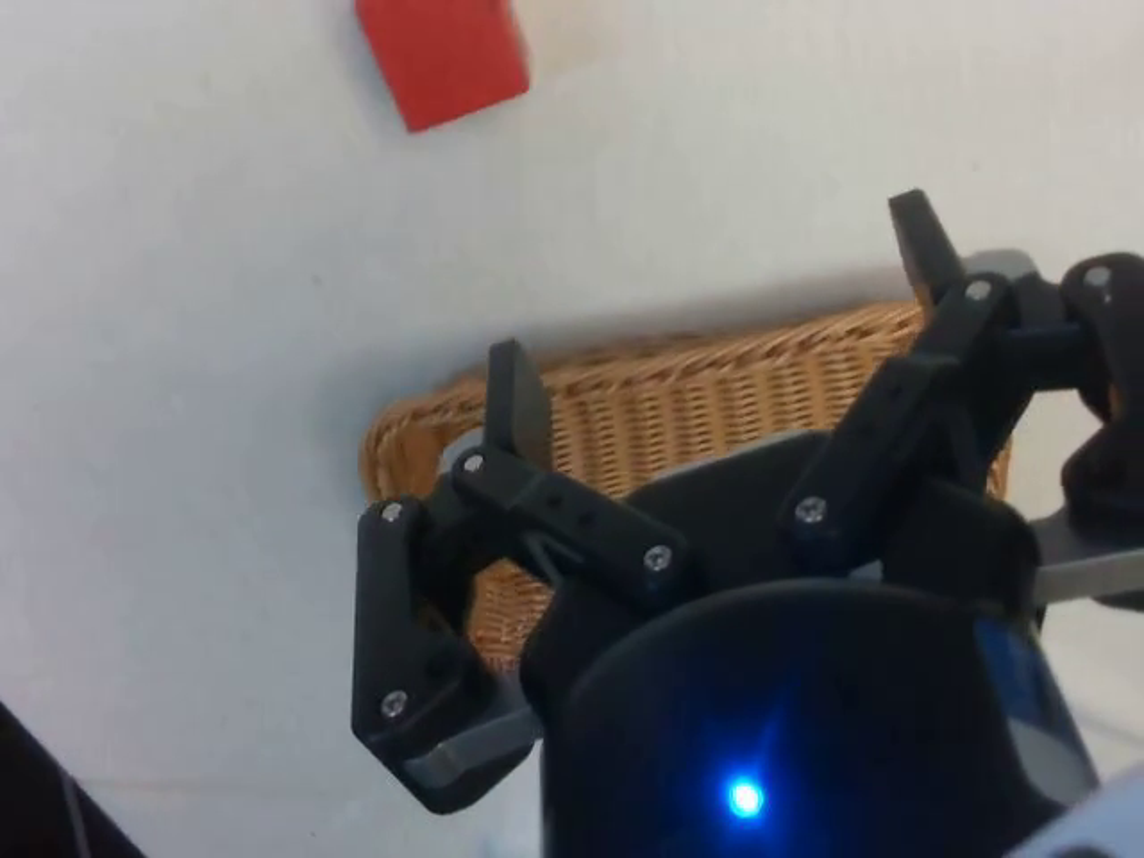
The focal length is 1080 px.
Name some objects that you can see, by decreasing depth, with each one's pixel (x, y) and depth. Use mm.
brown wicker basket: [624, 415]; 546 mm
red block: [440, 61]; 392 mm

